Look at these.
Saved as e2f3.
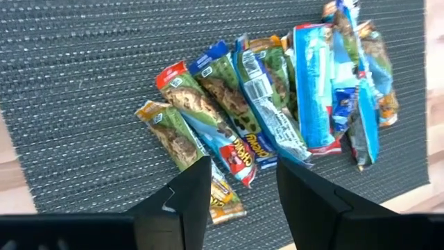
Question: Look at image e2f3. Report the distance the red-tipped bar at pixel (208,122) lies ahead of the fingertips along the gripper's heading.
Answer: 89 mm

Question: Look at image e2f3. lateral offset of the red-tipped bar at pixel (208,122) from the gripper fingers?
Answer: 24 mm to the left

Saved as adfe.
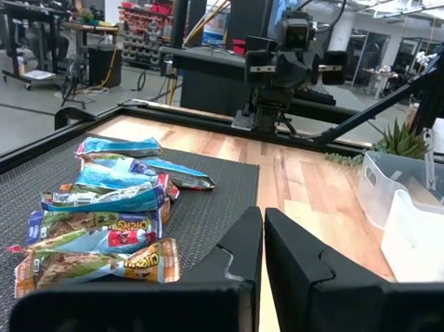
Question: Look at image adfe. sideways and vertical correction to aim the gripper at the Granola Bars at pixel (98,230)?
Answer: 165 mm to the left, 126 mm down

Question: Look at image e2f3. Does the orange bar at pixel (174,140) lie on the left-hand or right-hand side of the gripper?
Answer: Left

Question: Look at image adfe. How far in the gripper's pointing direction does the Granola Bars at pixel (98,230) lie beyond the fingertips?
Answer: 196 mm

